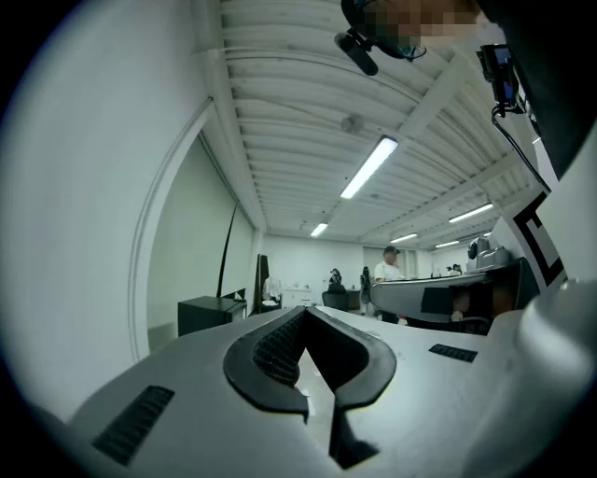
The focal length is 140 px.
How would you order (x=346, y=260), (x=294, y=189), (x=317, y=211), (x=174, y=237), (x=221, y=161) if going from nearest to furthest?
(x=174, y=237) → (x=221, y=161) → (x=294, y=189) → (x=317, y=211) → (x=346, y=260)

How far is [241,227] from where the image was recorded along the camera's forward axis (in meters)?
3.157

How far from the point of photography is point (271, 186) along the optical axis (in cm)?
275.1

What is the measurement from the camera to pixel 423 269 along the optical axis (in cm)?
555.2

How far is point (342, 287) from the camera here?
2616mm

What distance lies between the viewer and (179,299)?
1.133 metres

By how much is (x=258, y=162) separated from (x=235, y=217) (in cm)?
123.5

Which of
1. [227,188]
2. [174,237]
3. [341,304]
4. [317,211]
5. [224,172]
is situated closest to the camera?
[174,237]

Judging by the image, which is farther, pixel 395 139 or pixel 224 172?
pixel 224 172

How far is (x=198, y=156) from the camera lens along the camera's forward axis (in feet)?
3.978

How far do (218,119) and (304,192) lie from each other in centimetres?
206.9

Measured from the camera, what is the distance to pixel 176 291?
1091mm

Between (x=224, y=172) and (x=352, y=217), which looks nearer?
(x=224, y=172)

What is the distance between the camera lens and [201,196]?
57.28 inches

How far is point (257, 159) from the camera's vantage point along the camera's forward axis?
2.012 meters

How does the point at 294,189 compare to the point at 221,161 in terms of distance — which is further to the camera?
the point at 294,189

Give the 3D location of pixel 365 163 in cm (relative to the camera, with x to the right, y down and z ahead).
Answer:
(79.2, -91.7, 151.5)

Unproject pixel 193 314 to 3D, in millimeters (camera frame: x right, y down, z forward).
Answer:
(-710, 502, 741)

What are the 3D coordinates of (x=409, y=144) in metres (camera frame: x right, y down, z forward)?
(1.424, -1.242, 1.366)

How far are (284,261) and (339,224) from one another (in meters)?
2.405

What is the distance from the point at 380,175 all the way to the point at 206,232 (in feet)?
9.352

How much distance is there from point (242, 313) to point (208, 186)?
155.5cm

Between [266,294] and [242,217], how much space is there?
2.261m
